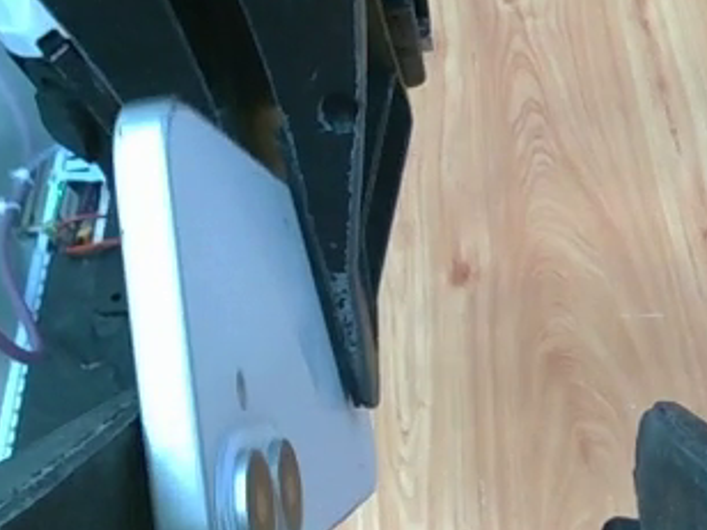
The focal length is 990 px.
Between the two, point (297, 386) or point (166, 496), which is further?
point (297, 386)

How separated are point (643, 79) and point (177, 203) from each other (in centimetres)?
53.2

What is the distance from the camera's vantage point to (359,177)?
203 millimetres

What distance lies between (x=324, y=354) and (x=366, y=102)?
0.175 feet

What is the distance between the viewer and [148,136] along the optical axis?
0.435ft

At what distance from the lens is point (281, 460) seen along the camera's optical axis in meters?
0.15

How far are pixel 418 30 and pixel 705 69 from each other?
0.43m

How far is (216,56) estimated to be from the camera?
0.19 m

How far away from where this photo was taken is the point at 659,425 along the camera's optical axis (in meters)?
0.13

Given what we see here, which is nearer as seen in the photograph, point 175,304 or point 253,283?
point 175,304

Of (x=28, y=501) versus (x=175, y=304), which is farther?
(x=175, y=304)

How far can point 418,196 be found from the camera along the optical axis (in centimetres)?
59.8

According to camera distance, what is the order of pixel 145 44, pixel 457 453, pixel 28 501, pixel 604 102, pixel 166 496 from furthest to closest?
pixel 604 102, pixel 457 453, pixel 145 44, pixel 166 496, pixel 28 501

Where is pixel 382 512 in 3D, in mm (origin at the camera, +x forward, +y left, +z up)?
(493, -15, -125)

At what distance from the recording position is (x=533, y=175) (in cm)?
58.8

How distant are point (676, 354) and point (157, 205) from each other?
424 millimetres

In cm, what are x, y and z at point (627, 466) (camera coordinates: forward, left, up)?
(47.6, -13.7, -10.0)

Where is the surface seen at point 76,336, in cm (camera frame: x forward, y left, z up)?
(59.3, 16.0, -4.2)

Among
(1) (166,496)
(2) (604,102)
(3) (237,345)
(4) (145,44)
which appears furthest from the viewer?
(2) (604,102)

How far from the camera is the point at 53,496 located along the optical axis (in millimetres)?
105

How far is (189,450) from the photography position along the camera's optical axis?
0.419 ft

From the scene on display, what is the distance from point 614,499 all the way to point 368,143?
31.3cm
